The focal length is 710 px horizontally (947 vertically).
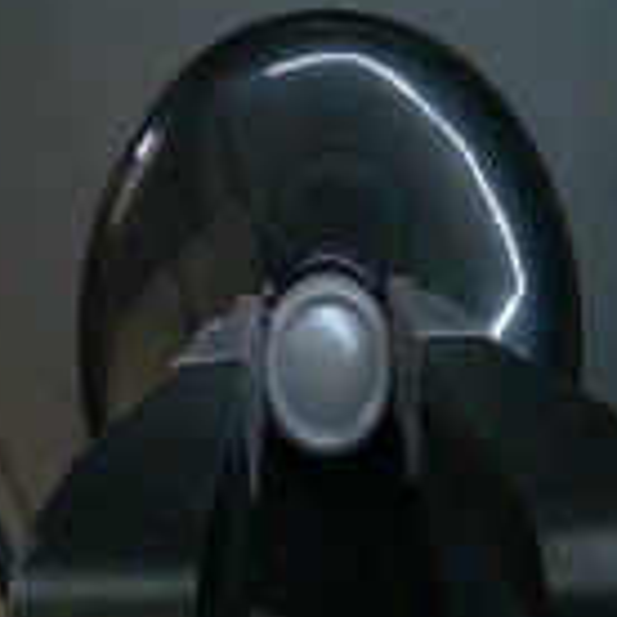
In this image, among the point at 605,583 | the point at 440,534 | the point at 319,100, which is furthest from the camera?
the point at 319,100

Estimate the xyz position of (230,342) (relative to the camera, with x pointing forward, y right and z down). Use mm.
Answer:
(123, -14, 4)

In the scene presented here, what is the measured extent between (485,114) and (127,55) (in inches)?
3.47

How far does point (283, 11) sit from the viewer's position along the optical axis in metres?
0.17

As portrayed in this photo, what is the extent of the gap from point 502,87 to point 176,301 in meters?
0.09

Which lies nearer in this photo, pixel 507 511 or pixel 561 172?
pixel 507 511

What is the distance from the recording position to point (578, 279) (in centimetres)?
16.6

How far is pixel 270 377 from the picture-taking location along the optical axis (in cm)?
13.7

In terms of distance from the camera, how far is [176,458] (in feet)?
0.30

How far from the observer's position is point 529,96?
164 millimetres

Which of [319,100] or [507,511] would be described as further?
[319,100]

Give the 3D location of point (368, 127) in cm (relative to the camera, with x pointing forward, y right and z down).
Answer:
(15.8, 1.4, -3.1)

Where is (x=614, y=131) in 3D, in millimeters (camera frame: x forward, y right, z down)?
(163, 71, -31)

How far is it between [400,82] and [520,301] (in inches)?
1.81

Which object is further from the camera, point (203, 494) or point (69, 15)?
point (69, 15)

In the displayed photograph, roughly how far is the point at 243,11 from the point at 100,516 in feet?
0.38

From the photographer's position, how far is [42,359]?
7.23 inches

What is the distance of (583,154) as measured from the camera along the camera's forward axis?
164 millimetres

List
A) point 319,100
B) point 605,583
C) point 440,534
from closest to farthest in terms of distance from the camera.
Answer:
point 605,583 < point 440,534 < point 319,100

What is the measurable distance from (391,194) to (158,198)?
0.06 meters

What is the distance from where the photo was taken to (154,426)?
99mm

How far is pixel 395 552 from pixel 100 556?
10.8cm

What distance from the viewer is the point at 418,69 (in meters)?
0.16
